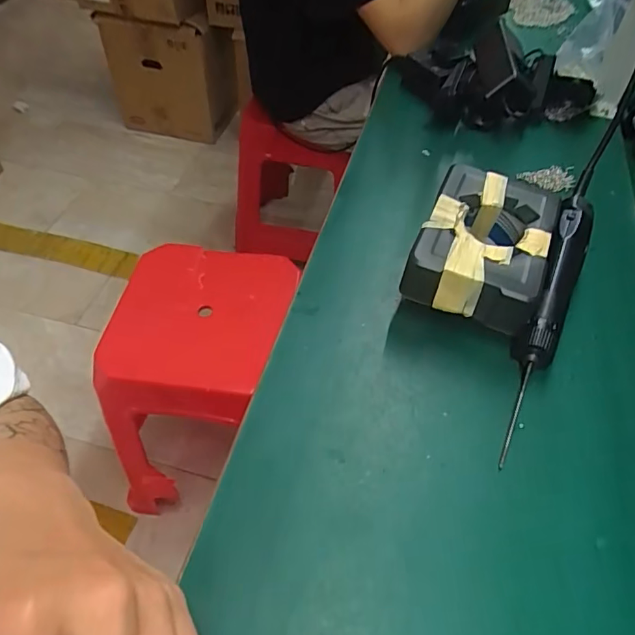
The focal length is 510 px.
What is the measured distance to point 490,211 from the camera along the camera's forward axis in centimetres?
49.3

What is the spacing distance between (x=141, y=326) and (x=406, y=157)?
0.484m

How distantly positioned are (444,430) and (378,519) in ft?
0.301

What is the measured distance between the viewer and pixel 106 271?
1.557 metres

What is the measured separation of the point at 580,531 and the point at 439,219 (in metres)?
0.277

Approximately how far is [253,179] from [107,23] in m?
1.115

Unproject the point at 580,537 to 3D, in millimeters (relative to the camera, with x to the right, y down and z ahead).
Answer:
(191, 159, 368)

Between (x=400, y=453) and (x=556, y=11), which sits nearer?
(x=400, y=453)

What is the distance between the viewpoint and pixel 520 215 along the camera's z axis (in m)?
0.487

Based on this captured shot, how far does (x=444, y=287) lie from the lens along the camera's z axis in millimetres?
437

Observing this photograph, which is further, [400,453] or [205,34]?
[205,34]

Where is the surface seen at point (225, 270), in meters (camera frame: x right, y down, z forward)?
(-0.160, -0.081, 0.878)

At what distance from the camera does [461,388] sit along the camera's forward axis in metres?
0.429

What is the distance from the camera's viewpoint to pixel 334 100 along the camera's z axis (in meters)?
1.066

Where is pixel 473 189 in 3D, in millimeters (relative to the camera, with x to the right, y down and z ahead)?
(153, -126, 498)

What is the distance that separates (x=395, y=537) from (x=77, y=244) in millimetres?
1501

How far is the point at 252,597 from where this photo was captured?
32.3cm

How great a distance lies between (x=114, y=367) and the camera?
2.480 ft

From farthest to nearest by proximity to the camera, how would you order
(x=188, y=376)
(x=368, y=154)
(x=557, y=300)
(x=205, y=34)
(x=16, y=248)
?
(x=205, y=34)
(x=16, y=248)
(x=188, y=376)
(x=368, y=154)
(x=557, y=300)

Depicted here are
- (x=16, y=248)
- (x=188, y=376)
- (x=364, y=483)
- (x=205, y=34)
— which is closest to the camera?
(x=364, y=483)

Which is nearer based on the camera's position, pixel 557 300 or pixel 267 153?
pixel 557 300

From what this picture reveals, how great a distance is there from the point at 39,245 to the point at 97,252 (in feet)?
0.673

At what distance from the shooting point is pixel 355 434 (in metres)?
0.406
